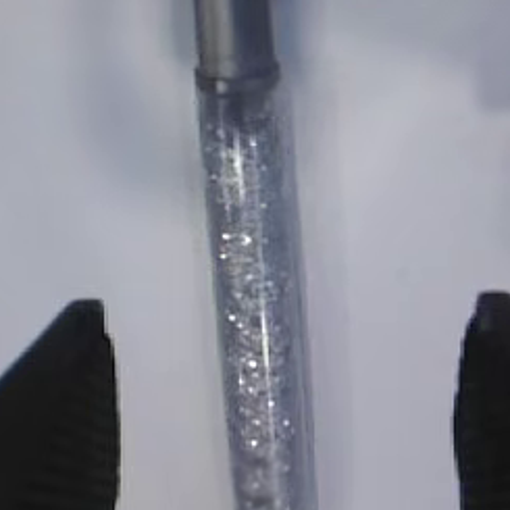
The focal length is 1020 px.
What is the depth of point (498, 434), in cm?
10.0
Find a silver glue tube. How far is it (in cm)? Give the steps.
Pixel: (248, 294)
Opposite edges: (209, 231), (298, 222)
Span in pixels = √((298 − 209)² + (231 − 222)²) = 89 px
Actual span ≈ 1.6 cm
Distance = focal length × actual span / span in pixels = 1020 × 1.6 / 89 = 18.3 cm
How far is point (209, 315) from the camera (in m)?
0.187
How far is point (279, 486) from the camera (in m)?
0.185
